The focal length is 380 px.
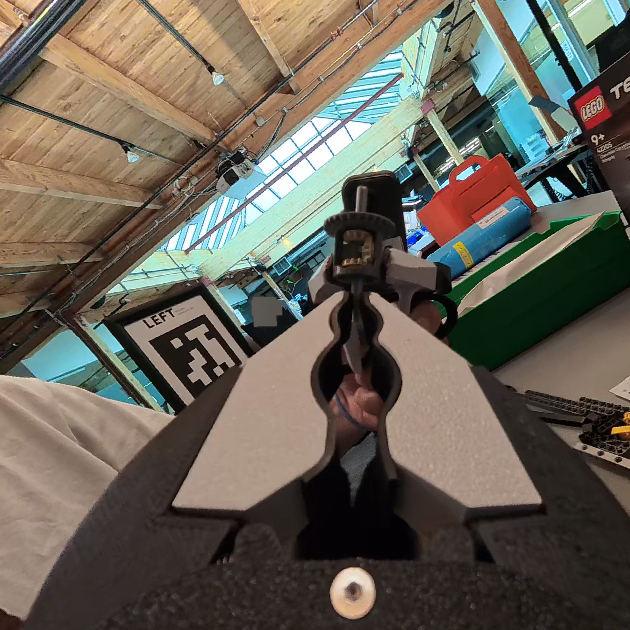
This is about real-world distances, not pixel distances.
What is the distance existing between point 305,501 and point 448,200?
1473 mm

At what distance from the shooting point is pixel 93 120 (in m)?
3.894

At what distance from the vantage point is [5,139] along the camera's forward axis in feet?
11.578

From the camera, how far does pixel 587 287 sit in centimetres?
48.6

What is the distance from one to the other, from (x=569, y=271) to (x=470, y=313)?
145 mm

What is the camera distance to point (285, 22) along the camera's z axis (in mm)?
4237

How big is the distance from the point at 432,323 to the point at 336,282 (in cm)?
8.5

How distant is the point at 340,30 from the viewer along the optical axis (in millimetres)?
4191

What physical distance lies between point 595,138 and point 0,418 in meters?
0.693

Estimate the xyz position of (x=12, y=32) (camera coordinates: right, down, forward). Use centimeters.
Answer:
(-165.5, -157.2, 244.5)

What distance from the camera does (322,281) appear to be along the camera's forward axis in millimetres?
162

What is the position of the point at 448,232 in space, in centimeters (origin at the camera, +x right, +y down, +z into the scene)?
(56.0, -33.5, 149.8)

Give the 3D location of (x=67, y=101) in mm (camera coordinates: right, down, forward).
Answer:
(-2007, -1764, 3536)

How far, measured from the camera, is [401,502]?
0.222ft

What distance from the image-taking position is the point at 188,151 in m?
5.213

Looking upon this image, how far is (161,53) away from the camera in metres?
3.677

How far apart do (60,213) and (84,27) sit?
215.3cm

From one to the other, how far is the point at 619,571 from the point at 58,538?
0.350m
